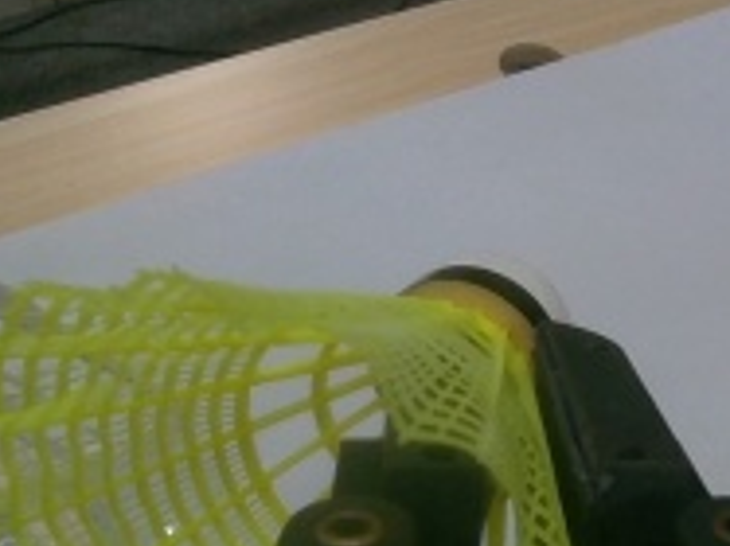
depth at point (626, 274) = 44 centimeters.
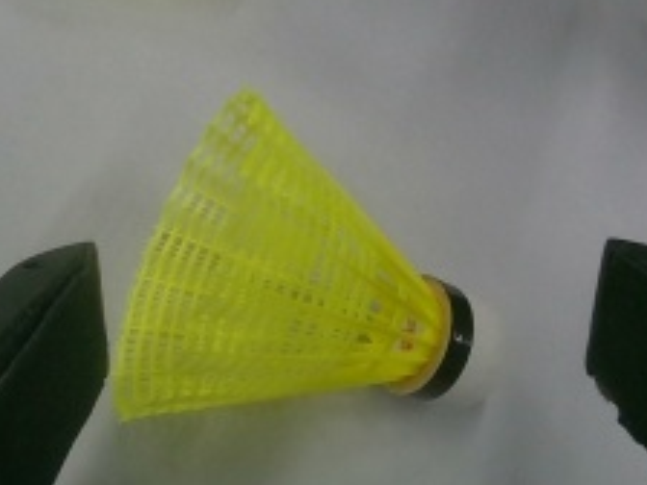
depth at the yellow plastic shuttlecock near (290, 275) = 11 centimeters.
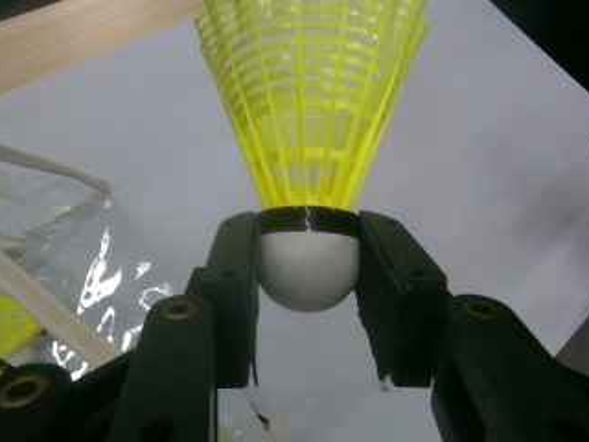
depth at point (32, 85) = 36 centimeters.
